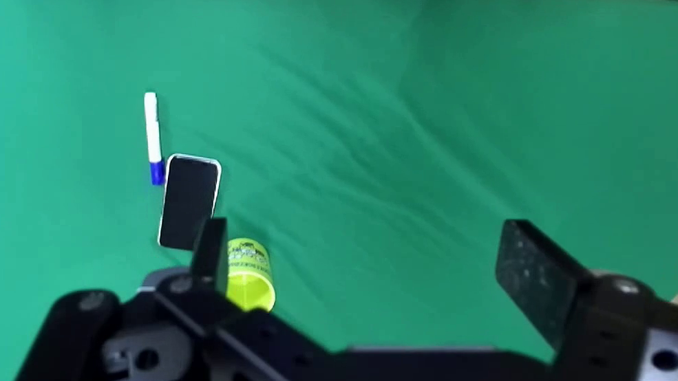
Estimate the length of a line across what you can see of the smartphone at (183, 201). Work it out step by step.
Actual size ≈ 7.2 cm
Endpoints: (164, 198), (213, 207)
Size in the image = √((213 − 164)² + (207 − 198)²) = 50 px
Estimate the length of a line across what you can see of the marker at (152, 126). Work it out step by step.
Actual size ≈ 13.2 cm
Endpoints: (148, 92), (159, 185)
Size in the image = √((159 − 148)² + (185 − 92)²) = 94 px
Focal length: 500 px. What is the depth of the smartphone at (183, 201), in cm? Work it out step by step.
Distance = focal length × actual size ÷ size in the image = 500 × 7.2 ÷ 50 = 72.0 cm
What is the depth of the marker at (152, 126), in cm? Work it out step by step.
Distance = focal length × actual size ÷ size in the image = 500 × 13.2 ÷ 94 = 70.2 cm
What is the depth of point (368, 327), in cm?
85.2
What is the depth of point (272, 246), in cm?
77.4
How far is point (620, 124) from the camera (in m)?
0.75
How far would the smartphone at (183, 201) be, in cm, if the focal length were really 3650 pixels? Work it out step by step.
Distance = focal length × actual size ÷ size in the image = 3650 × 7.2 ÷ 50 = 525.6 cm
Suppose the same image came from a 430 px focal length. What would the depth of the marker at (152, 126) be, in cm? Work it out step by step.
Distance = focal length × actual size ÷ size in the image = 430 × 13.2 ÷ 94 = 60.4 cm
